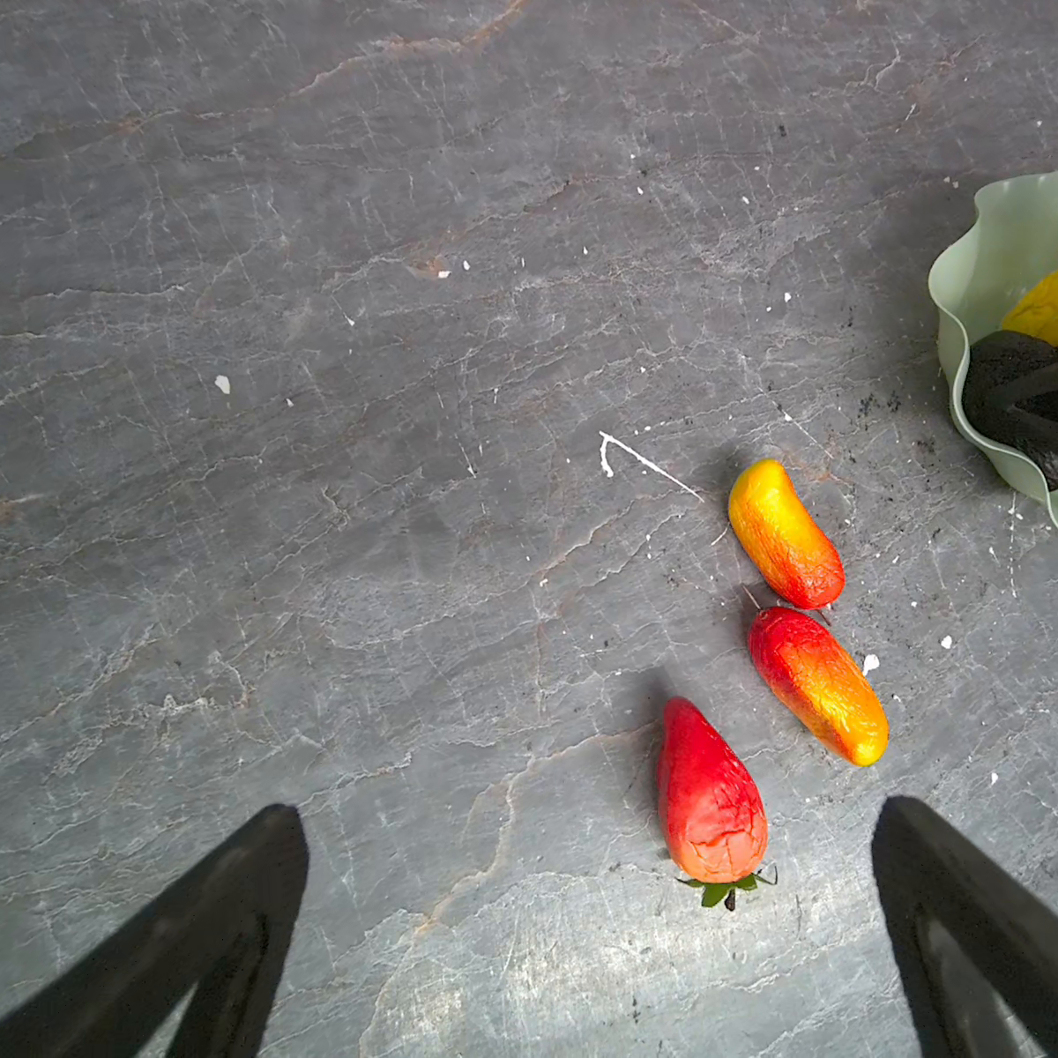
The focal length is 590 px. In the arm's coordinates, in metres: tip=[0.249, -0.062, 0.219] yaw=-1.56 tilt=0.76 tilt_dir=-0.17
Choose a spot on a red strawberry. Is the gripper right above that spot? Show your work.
Red strawberry: pixel (708, 791)
Where the gripper would land: (521, 744)
Error right in the image ~ 0.080 m
Error up in the image ~ -0.016 m
Image right, in the arm's axes = (cos(yaw), sin(yaw)) = (cos(-1.56), sin(-1.56)) = (0.011, -1.000)
Image up, in the arm's axes = (-sin(yaw), cos(yaw)) = (1.000, 0.011)
Move = error right * image right + error up * image up = 0.080 * (0.011, -1.000) + (-0.016) * (1.000, 0.011) = (-0.015, -0.080) m
New position = tip + move = (0.249, -0.062) + (-0.015, -0.080) = (0.234, -0.142) m
Distance to move = sqrt((-0.015)**2 + (-0.080)**2) = 0.081 m
Lined up (within 0.02 m)? 0.081 >= 0.02, so no
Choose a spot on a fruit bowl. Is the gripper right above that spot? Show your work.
Fruit bowl: pixel (1025, 236)
Where the gripper would land: (521, 744)
Error right in the image ~ 0.307 m
Error up in the image ~ 0.283 m
Image right, in the arm's axes = (cos(yaw), sin(yaw)) = (cos(-1.56), sin(-1.56)) = (0.011, -1.000)
Image up, in the arm's axes = (-sin(yaw), cos(yaw)) = (1.000, 0.011)
Move = error right * image right + error up * image up = 0.307 * (0.011, -1.000) + 0.283 * (1.000, 0.011) = (0.286, -0.304) m
New position = tip + move = (0.249, -0.062) + (0.286, -0.304) = (0.535, -0.366) m
Distance to move = sqrt(0.286**2 + (-0.304)**2) = 0.417 m
Lined up (within 0.02 m)? 0.417 >= 0.02, so no
